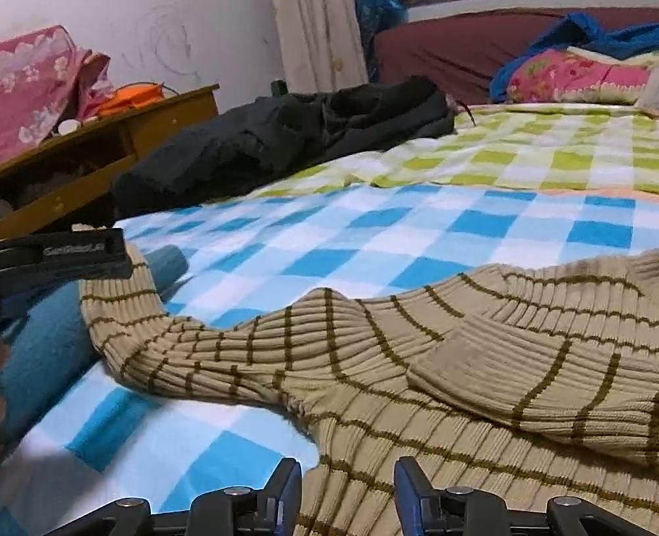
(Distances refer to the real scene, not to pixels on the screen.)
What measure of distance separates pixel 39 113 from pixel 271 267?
1371 millimetres

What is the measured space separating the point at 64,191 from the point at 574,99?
153.3 centimetres

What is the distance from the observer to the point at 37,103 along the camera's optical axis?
1343mm

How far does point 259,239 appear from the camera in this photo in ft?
1.684

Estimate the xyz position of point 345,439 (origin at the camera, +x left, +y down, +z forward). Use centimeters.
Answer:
(-0.7, 7.3, 20.1)

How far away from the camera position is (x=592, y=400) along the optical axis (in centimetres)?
18.1

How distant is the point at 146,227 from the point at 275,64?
1.939 metres

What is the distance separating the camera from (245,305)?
380 millimetres

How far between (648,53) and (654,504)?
1817mm

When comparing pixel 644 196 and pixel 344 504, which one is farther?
pixel 644 196

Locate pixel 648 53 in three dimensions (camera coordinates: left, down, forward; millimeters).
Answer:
(-1117, -834, 1386)

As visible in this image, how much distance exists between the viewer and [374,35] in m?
2.221

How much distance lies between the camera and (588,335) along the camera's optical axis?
9.47 inches

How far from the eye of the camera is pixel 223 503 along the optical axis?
82mm

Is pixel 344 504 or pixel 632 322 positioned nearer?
pixel 344 504

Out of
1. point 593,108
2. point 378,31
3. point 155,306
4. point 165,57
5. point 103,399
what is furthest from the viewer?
point 378,31

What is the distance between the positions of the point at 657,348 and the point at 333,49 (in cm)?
226.5

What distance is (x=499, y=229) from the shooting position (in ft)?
1.387

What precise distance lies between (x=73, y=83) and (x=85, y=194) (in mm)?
531

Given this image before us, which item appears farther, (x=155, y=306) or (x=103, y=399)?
(x=155, y=306)

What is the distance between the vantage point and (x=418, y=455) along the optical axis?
0.191m

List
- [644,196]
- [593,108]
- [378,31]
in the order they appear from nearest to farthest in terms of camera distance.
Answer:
[644,196] → [593,108] → [378,31]

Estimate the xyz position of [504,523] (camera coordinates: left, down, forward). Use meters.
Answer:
(-0.030, 0.043, 0.073)
